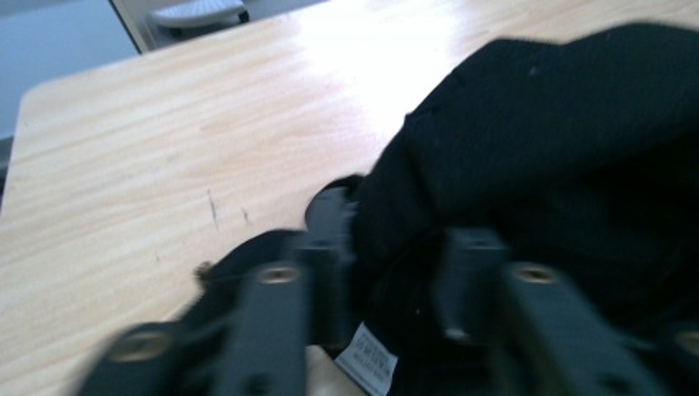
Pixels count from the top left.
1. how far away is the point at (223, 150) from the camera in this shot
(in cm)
30.3 centimetres.
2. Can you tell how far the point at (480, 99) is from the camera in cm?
9.1 centimetres.
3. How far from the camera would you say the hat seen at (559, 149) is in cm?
8.1 centimetres.
